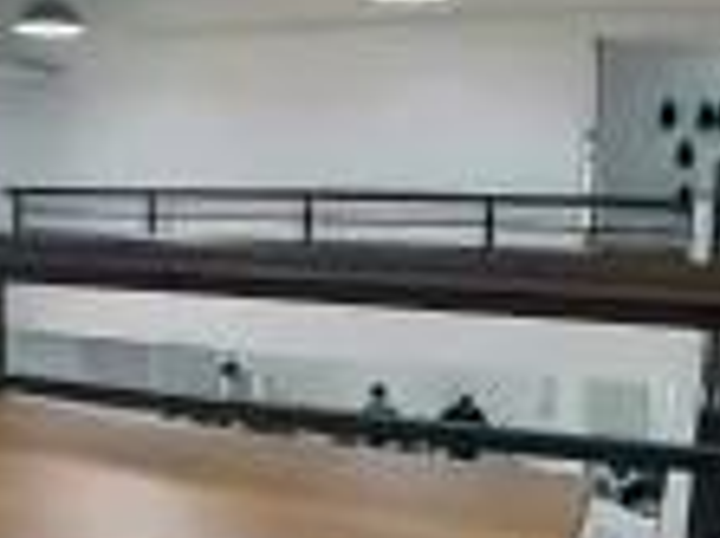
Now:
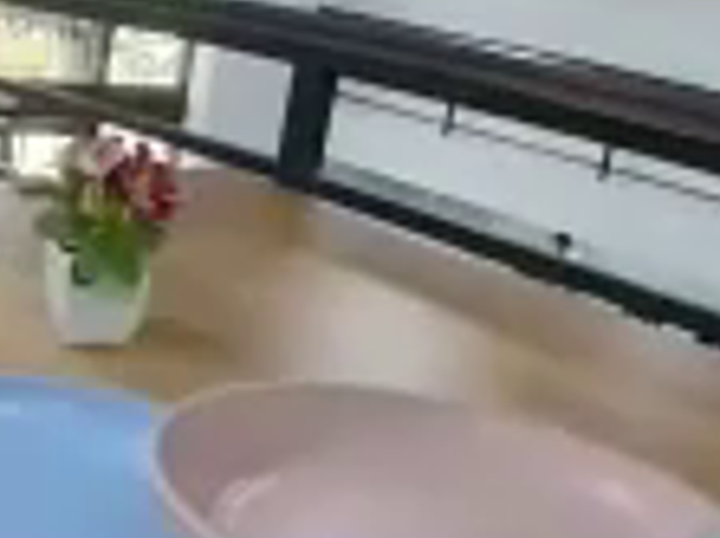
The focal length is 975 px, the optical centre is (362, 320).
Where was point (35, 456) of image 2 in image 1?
out of view
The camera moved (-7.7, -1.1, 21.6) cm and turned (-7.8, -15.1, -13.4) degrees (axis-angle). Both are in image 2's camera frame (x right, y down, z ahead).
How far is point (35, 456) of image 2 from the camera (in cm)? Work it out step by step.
In image 1: out of view, so can't triangulate
Depth ~ 47.9 cm
